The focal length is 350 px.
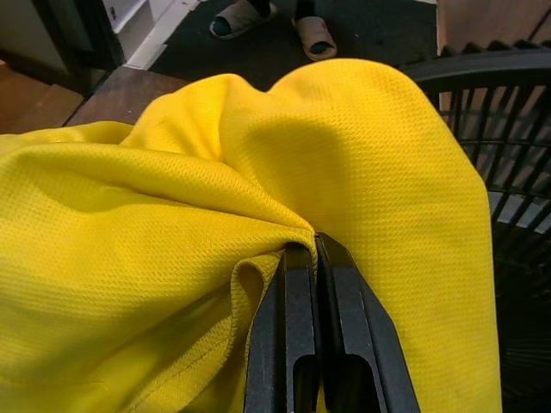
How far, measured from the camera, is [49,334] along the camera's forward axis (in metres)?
0.093

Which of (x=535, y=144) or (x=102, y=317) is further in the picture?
(x=535, y=144)

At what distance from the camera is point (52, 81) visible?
38.16 inches

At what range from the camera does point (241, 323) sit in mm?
97

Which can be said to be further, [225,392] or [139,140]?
[139,140]

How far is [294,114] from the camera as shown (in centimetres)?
10.2

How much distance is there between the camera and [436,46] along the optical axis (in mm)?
1185

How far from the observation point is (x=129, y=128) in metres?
0.169

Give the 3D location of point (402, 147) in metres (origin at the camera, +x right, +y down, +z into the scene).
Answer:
(0.035, -0.016, 0.097)

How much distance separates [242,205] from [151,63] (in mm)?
1088

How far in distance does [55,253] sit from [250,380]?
6.6 centimetres

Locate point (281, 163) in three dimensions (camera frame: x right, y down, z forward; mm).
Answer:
(2, -13, 108)

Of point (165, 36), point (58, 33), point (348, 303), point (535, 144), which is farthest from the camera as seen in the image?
point (165, 36)

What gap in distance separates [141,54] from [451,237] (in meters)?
1.158

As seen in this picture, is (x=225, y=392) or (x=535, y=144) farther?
(x=535, y=144)

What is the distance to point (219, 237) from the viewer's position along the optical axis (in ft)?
0.320

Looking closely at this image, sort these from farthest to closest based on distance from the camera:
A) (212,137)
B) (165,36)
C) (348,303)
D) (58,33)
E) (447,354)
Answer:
(165,36) → (58,33) → (212,137) → (447,354) → (348,303)

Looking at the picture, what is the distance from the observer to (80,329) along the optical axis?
0.303ft

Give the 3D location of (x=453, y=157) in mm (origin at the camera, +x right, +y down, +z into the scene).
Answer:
(52, -14, 102)

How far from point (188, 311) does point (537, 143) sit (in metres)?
0.194

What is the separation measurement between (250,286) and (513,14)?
896 millimetres

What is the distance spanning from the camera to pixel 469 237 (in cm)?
10.4

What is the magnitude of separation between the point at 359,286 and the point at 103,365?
0.083 m
